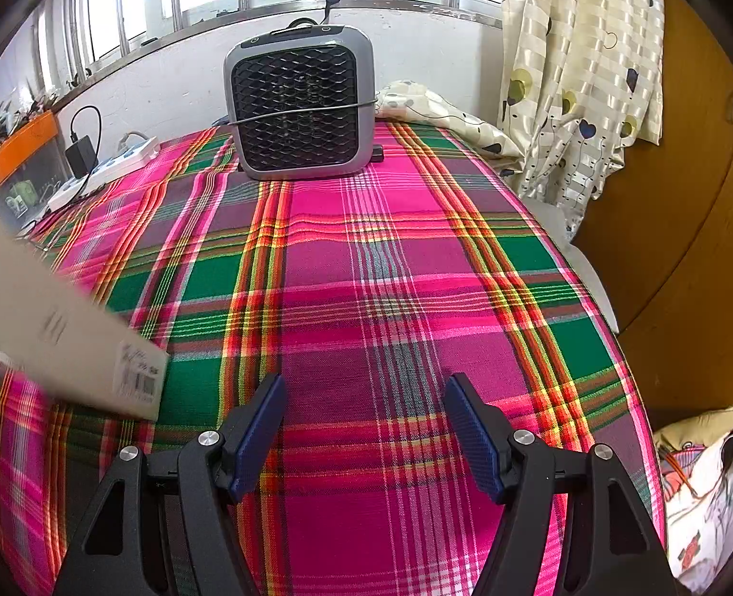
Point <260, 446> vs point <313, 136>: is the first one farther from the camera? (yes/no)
no
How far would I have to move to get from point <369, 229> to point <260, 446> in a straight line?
14.6 cm
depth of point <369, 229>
18.9 cm
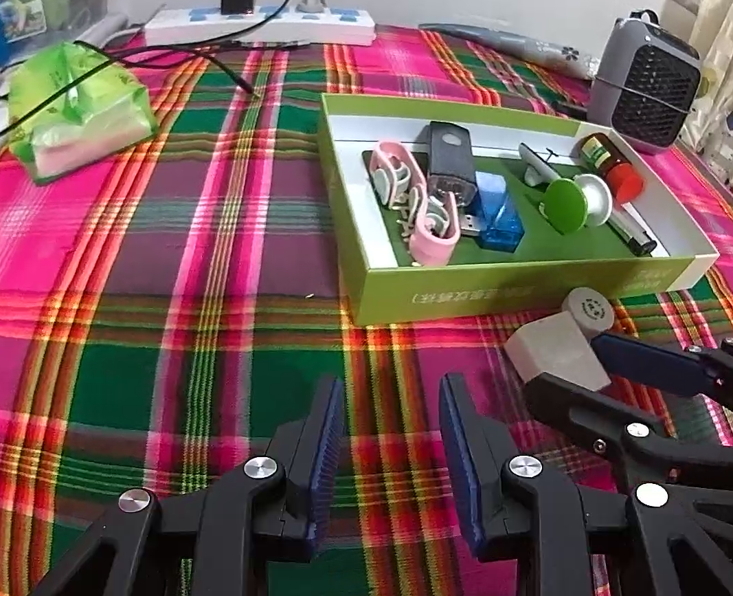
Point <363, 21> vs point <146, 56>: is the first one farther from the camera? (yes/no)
yes
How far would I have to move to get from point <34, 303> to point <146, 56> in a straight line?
30.7 cm
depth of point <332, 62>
35.1 cm
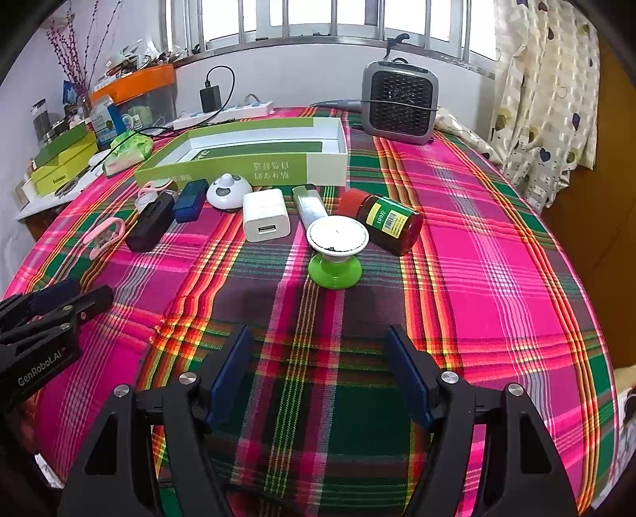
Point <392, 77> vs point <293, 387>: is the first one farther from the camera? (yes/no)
yes
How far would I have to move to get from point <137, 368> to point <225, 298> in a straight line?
7.2 cm
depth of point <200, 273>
15.3 cm
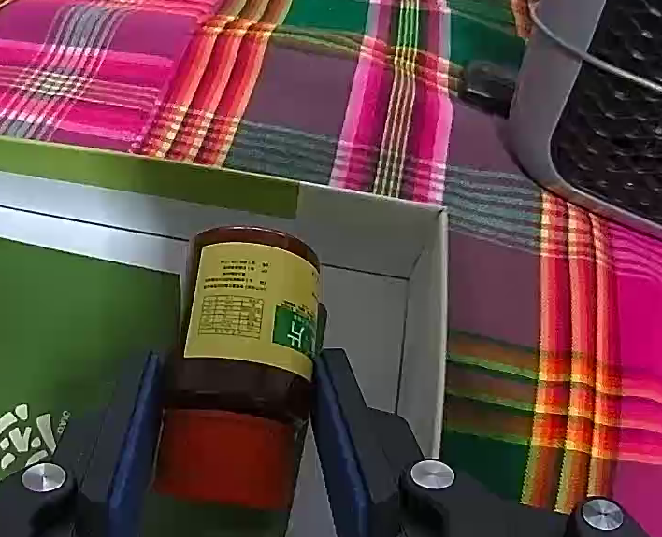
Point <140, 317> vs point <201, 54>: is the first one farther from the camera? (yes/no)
no
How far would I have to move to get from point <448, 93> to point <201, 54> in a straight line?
9.9 cm
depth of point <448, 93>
21.9 cm
